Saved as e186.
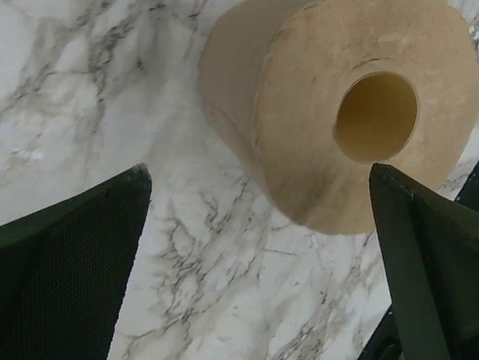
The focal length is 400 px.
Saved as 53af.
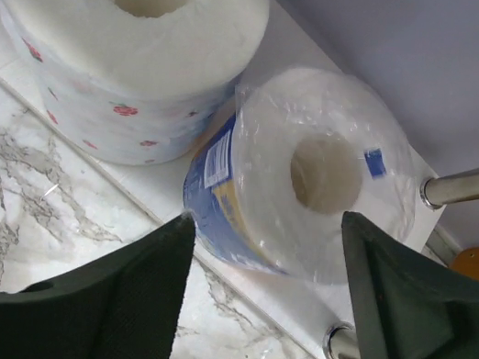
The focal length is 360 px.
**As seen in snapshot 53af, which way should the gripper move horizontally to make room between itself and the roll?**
Right

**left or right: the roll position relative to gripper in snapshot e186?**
Right

